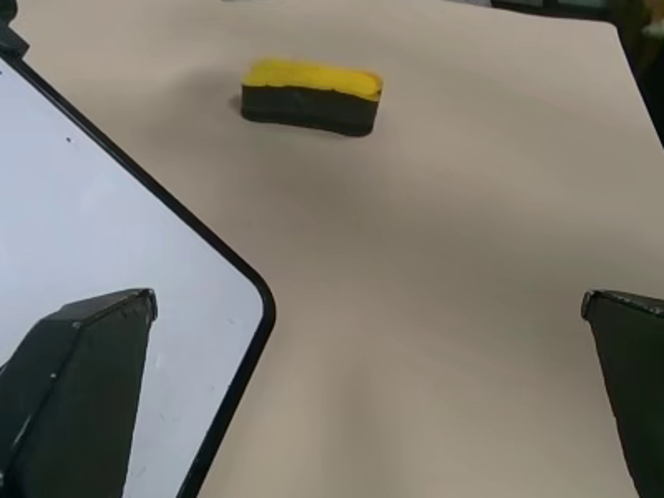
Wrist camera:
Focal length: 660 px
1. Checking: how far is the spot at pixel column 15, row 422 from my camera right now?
0.06 metres
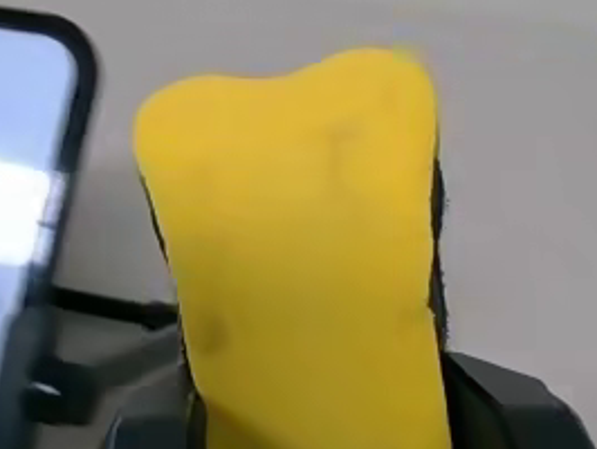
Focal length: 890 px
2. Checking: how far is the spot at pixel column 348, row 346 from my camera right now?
0.09 metres
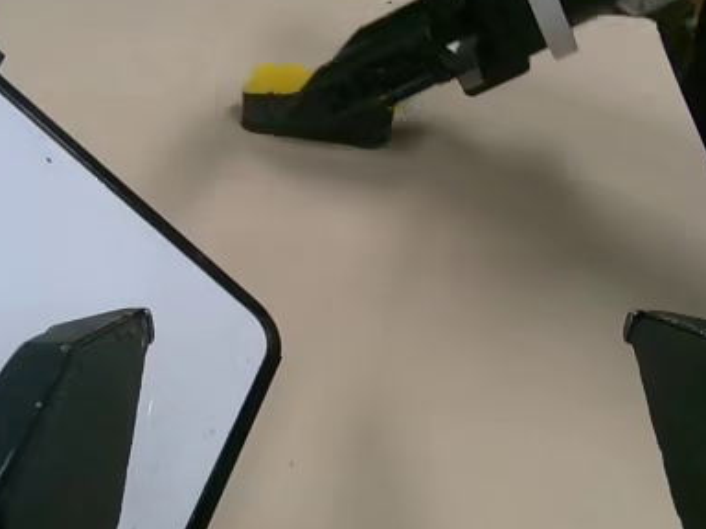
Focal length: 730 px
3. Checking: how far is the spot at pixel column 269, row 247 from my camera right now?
0.27 metres
